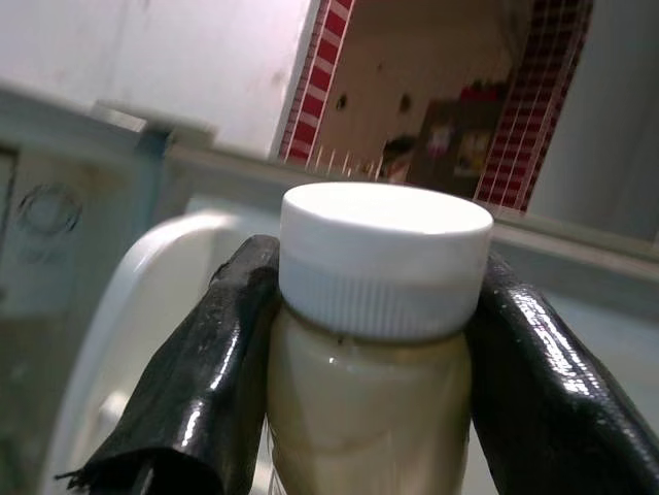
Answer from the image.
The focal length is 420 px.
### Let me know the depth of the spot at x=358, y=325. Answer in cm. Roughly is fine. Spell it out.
Six centimetres

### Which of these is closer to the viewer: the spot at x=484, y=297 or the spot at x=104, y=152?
The spot at x=484, y=297

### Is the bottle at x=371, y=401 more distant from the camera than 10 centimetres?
No

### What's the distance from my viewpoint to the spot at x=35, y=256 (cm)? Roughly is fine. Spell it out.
Thirty-two centimetres

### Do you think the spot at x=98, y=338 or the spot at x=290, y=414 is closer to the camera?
The spot at x=290, y=414

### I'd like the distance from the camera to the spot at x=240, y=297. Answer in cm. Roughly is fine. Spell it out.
Seven centimetres

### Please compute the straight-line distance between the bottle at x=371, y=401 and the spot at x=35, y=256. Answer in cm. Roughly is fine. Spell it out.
Thirty-five centimetres

